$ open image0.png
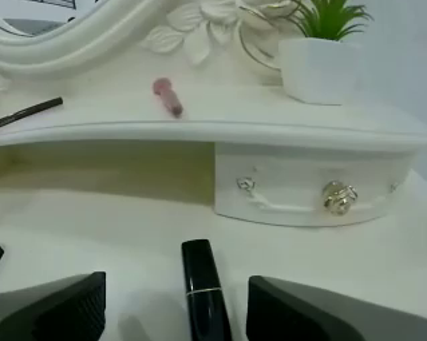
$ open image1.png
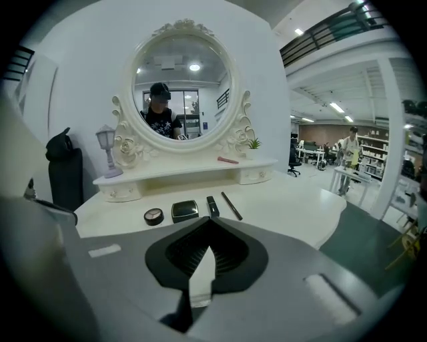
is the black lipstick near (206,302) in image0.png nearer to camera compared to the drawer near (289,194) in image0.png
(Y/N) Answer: Y
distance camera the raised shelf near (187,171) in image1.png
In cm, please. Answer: 32.2 cm
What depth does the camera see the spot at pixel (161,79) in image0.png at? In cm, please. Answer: 19.8 cm
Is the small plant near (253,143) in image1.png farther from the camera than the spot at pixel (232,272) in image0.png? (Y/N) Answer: Y
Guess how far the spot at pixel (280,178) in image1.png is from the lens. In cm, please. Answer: 42.4 cm
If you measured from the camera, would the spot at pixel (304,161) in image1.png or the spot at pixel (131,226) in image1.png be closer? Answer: the spot at pixel (131,226) in image1.png
